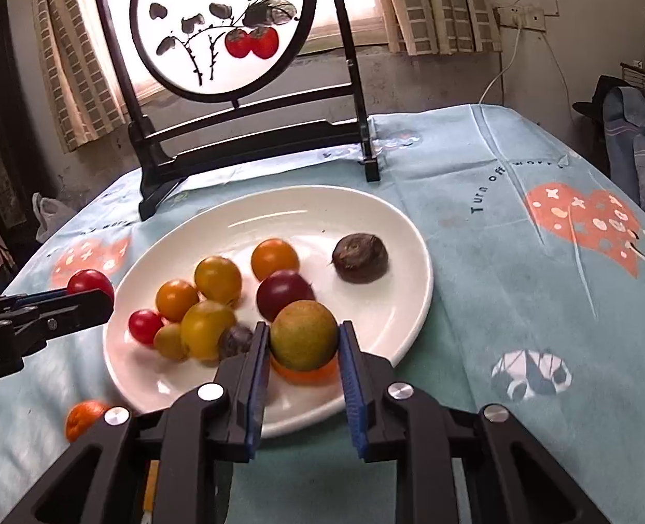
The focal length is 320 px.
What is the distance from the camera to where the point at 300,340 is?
109 mm

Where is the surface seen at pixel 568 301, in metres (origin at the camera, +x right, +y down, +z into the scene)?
(0.170, 0.029, 0.170)

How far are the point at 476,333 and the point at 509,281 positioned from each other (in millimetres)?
53

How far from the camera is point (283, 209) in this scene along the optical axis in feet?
1.050

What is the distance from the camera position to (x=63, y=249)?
1.272ft

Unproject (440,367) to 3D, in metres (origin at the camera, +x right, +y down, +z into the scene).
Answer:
(0.069, 0.061, 0.170)

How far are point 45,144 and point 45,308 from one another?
1.676 m

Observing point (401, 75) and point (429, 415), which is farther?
point (401, 75)

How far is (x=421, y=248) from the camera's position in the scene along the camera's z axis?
21.6 cm

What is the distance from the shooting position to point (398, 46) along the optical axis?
2.434 ft

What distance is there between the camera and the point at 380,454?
0.225 feet

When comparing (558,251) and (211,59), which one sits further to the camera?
(211,59)

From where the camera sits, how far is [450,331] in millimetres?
181

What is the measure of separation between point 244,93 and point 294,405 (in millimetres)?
390

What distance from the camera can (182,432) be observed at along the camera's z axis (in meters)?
0.062

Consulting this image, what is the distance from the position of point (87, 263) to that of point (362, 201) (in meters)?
0.364

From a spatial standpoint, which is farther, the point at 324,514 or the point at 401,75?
the point at 401,75

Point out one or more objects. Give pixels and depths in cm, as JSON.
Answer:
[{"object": "small red tomato", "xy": [145, 326], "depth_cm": 20.8}]
